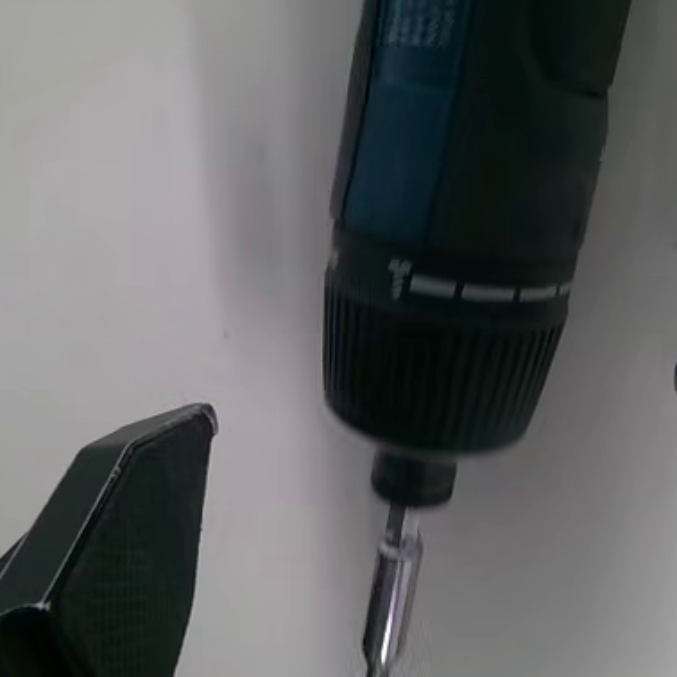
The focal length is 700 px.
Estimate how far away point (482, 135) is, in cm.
9.6
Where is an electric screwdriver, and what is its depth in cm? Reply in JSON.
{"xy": [488, 47], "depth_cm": 9.3}
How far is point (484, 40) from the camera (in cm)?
9.3
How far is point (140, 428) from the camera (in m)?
0.09
